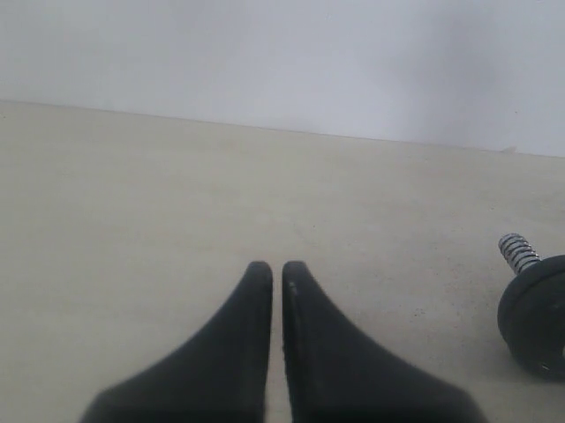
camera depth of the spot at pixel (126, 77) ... 67.0 cm
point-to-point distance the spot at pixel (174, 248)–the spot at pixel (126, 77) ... 36.1 cm
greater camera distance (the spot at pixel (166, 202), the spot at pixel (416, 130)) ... The spot at pixel (416, 130)
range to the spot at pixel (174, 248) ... 42.7 cm
